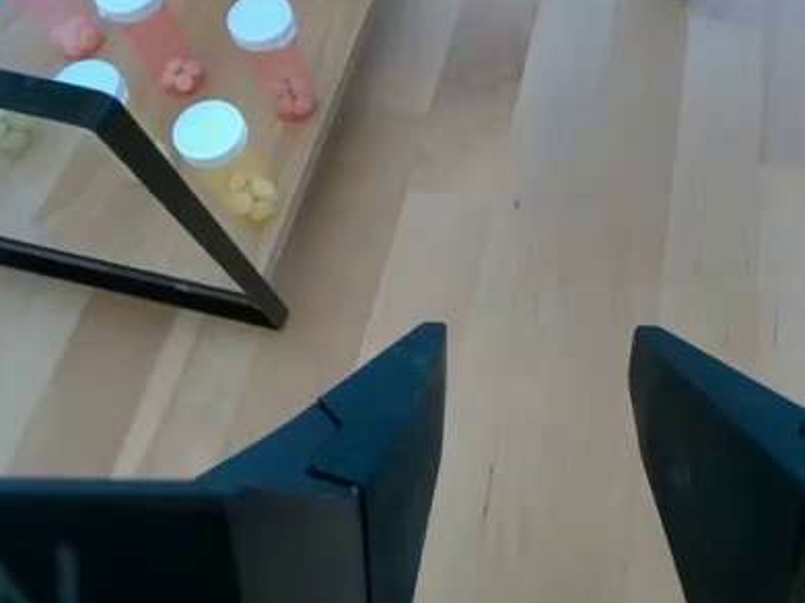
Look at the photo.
TCP to the white cap at (208, 128) along tool axis ... 0.158 meters
wrist-cam vertical offset from the tool axis to the white cap at (208, 128) ... 0.009 meters up
the white cap at (208, 128) lateral position vs fingertips ... 0.115 meters left
